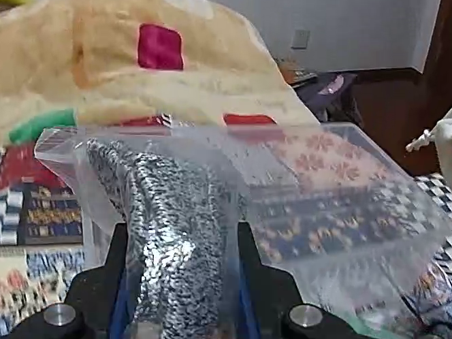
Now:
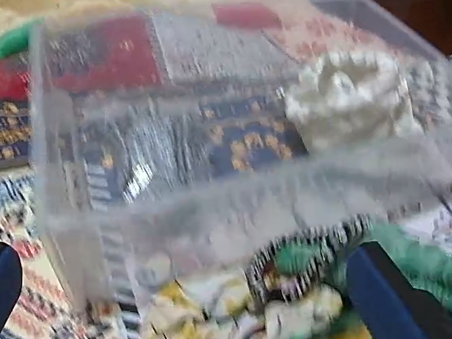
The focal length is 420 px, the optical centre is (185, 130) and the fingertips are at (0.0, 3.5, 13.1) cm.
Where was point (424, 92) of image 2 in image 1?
[402, 207]
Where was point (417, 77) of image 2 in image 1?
[397, 193]
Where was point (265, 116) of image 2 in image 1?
[263, 219]
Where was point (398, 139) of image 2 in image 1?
[371, 245]
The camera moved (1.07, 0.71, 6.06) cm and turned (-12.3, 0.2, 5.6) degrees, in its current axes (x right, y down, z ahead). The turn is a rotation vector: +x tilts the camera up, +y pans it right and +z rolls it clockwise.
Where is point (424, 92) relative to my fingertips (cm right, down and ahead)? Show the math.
Same point in image 1: (402, 207)
Lens distortion: too large to triangulate
Depth ≈ 25.8 cm
Right of the camera ≈ 16.6 cm
Down from the camera ≈ -2.6 cm
Offset = (right, down, depth) − fingertips = (16.6, -2.6, 25.8) − (0.0, 3.5, 13.1) = (16.6, -6.1, 12.7) cm
Between the fingers? no
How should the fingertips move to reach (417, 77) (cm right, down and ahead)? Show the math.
Same point in image 1: (397, 193)
Lens distortion: too large to triangulate
Depth ≈ 26.2 cm
Right of the camera ≈ 16.3 cm
Down from the camera ≈ -3.8 cm
Offset = (right, down, depth) − fingertips = (16.3, -3.8, 26.2) − (0.0, 3.5, 13.1) = (16.3, -7.3, 13.1) cm
Between the fingers? no
